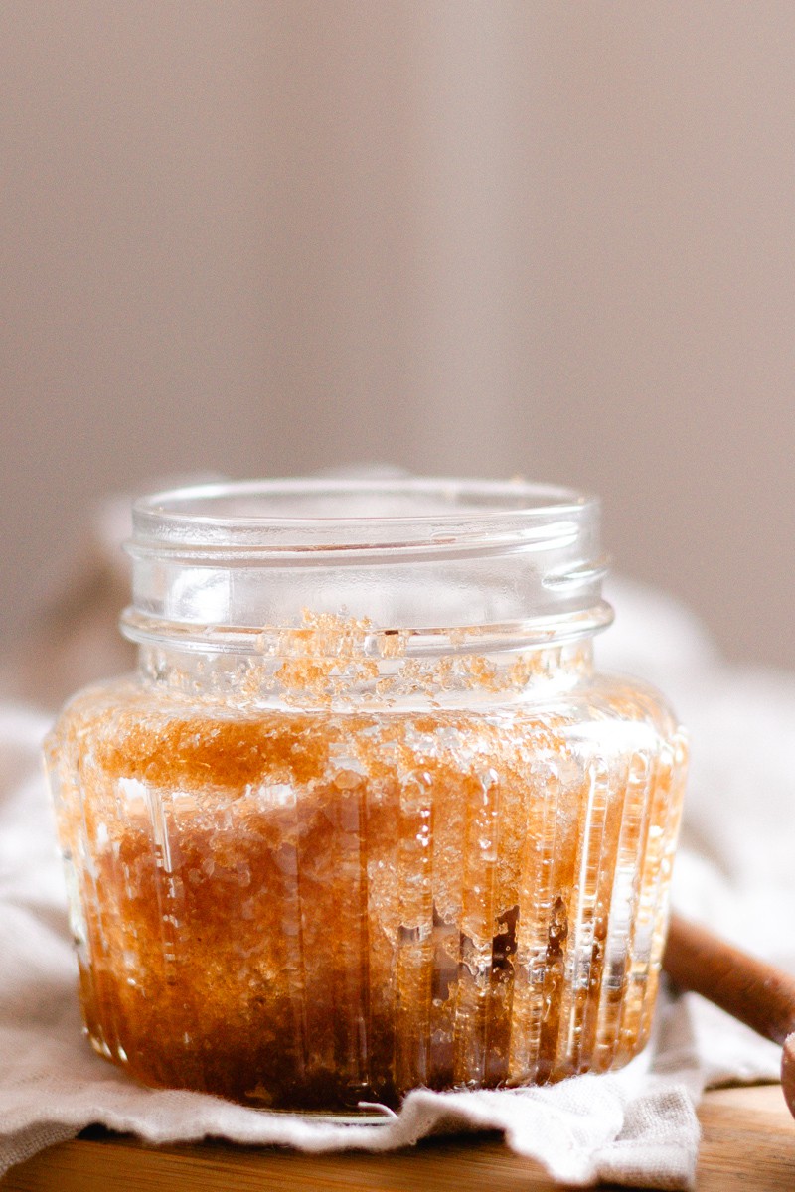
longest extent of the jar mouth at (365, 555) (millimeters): 70
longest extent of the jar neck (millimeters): 66
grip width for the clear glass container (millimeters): 91
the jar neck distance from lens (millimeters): 289
